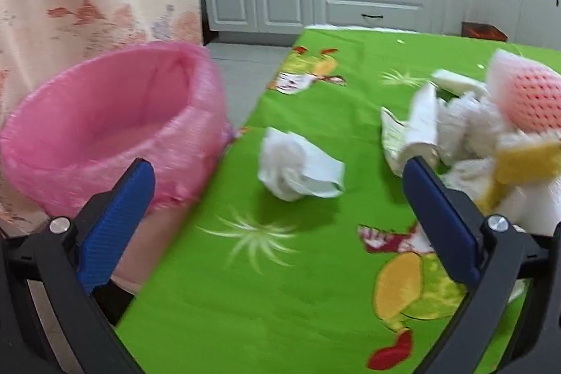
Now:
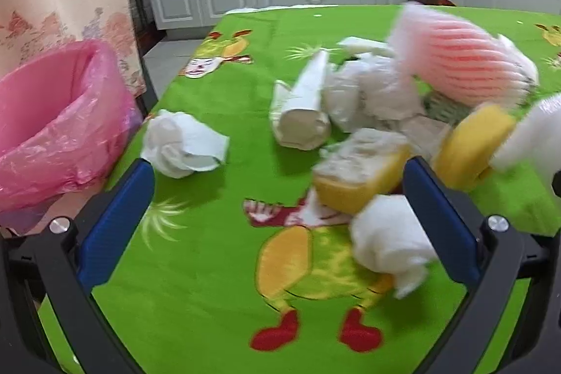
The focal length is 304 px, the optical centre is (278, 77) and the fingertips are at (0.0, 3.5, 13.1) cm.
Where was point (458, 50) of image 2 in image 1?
[543, 96]
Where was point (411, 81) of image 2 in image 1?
[510, 124]
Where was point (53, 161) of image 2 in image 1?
[158, 178]
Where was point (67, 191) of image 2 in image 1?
[162, 208]
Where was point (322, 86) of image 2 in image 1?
[436, 121]
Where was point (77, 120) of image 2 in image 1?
[187, 134]
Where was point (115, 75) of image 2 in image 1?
[219, 86]
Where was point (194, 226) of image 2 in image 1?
[307, 250]
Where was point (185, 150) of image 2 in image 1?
[304, 174]
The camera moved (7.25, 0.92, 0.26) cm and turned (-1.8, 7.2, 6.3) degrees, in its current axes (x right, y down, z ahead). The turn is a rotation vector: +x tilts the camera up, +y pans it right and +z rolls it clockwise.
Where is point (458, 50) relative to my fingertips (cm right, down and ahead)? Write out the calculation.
Same point in image 1: (543, 96)
Lens distortion: too large to triangulate
Depth by eye ≈ 19.1 cm
Right of the camera ≈ 13.0 cm
Down from the camera ≈ -1.9 cm
Offset = (right, down, depth) - fingertips = (13.0, -1.9, 19.1) - (0.0, 3.5, 13.1) = (13.0, -5.4, 6.0) cm
Between the fingers? no
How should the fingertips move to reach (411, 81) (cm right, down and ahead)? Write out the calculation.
Same point in image 1: (510, 124)
Lens distortion: too large to triangulate
Depth by eye ≈ 23.0 cm
Right of the camera ≈ 10.7 cm
Down from the camera ≈ 0.3 cm
Offset = (right, down, depth) - fingertips = (10.7, 0.3, 23.0) - (0.0, 3.5, 13.1) = (10.7, -3.2, 9.9) cm
Between the fingers? no
